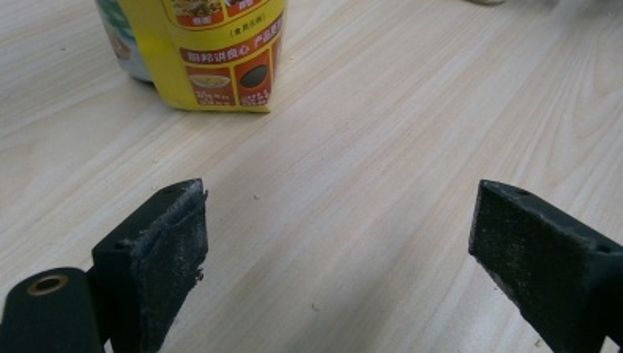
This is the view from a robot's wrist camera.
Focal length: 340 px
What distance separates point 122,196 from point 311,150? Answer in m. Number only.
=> 0.082
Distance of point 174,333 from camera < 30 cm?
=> yes
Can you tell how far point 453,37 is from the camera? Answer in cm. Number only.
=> 21.3
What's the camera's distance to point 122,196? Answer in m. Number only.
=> 0.138
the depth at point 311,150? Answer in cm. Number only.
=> 15.8
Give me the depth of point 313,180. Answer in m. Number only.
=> 0.150
